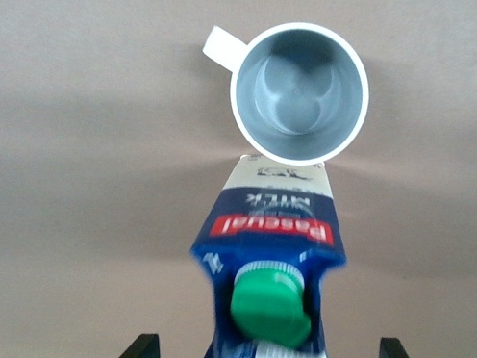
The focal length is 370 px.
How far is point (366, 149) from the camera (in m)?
0.326
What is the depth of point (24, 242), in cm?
36.0
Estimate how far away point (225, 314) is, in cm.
17.0
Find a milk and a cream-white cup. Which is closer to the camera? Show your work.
Milk: pixel (272, 290), depth ≈ 15.8 cm
Cream-white cup: pixel (299, 89), depth ≈ 30.8 cm
Compare the depths: 15.8 < 30.8
Closer: milk
